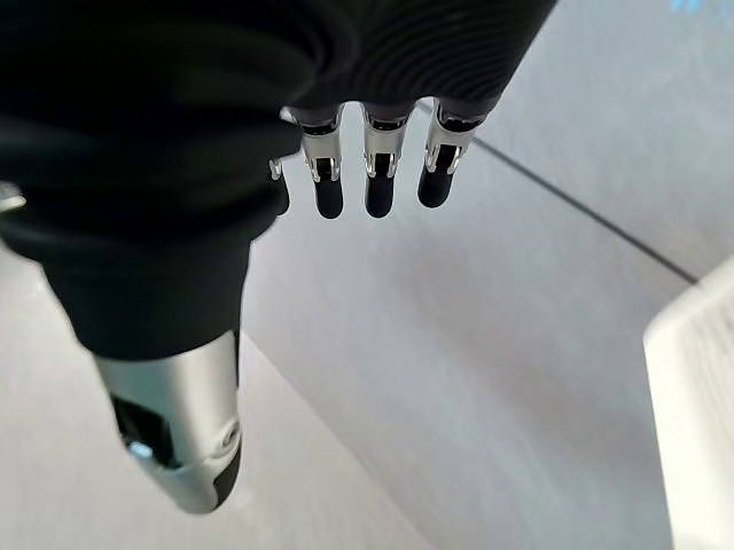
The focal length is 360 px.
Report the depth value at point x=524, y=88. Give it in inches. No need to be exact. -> The depth is 19in.
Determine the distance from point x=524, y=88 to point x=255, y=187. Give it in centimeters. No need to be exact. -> I get 54cm.
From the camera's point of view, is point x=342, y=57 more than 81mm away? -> No
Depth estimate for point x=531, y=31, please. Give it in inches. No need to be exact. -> It's roughly 3in from the lens.
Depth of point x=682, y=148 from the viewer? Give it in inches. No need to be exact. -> It's about 15in away.
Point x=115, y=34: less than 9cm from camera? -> Yes
